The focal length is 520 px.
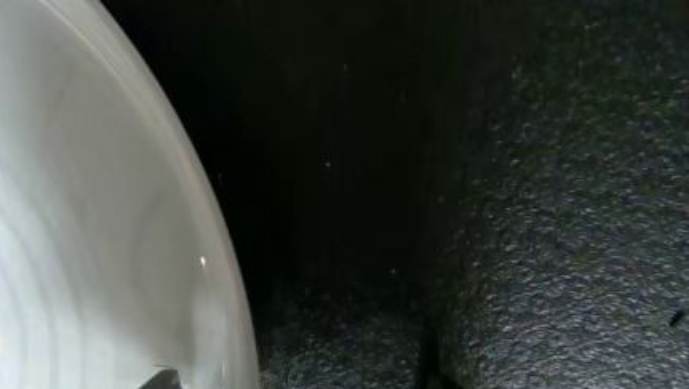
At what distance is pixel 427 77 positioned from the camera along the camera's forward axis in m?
0.09

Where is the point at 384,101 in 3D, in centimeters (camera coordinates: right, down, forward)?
(0.7, -1.6, 9.3)

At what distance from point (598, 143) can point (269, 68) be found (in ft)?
0.19

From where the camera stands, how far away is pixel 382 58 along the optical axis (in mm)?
92

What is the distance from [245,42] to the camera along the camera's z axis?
9.4 centimetres

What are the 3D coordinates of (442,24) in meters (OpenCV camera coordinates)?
(0.016, -0.029, 0.090)

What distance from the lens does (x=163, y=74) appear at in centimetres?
9.7

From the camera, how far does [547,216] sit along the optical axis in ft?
0.30

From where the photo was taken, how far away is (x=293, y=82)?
0.310 ft

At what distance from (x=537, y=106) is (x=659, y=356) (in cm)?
4.9

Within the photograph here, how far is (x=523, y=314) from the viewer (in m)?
0.10

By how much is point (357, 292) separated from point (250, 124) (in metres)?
0.04

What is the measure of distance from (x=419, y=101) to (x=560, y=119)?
2.3 centimetres

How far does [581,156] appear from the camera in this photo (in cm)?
9.1

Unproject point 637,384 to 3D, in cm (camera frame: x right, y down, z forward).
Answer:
(5.2, 3.4, 9.5)

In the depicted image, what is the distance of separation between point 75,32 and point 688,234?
11.4 centimetres

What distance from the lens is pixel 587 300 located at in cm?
9.4

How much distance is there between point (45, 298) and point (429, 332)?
0.08 metres
